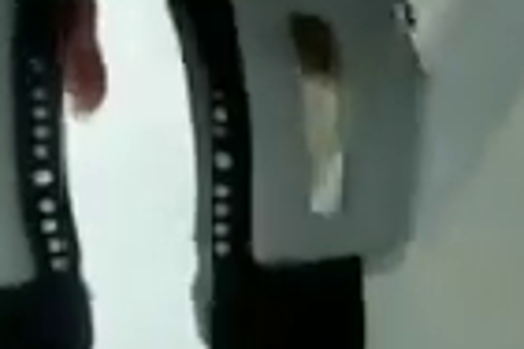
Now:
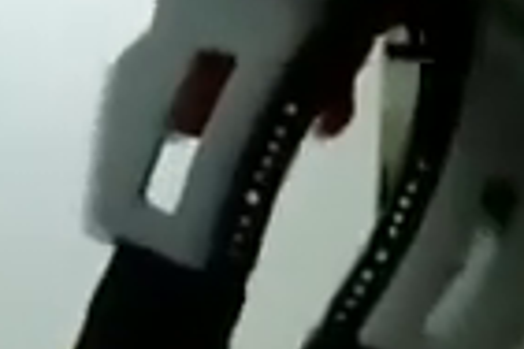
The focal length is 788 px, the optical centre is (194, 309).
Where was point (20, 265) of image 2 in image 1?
out of view
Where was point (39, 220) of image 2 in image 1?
out of view
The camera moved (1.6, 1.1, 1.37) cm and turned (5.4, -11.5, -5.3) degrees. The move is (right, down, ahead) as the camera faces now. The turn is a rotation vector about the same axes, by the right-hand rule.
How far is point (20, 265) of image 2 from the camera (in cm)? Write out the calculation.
In image 1: out of view, so can't triangulate
Estimated depth ≈ 40.9 cm
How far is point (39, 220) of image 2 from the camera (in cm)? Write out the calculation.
In image 1: out of view, so can't triangulate
Estimated depth ≈ 44.0 cm
